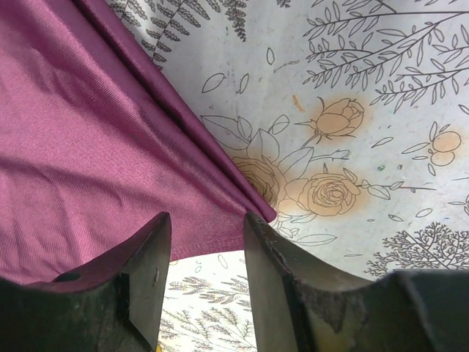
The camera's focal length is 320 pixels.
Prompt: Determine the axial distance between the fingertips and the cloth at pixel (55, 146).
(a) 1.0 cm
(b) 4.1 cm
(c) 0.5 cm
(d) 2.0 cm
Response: (b) 4.1 cm

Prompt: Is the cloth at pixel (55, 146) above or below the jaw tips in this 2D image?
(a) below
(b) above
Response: (b) above

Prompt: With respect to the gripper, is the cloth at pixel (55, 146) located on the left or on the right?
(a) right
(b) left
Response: (b) left

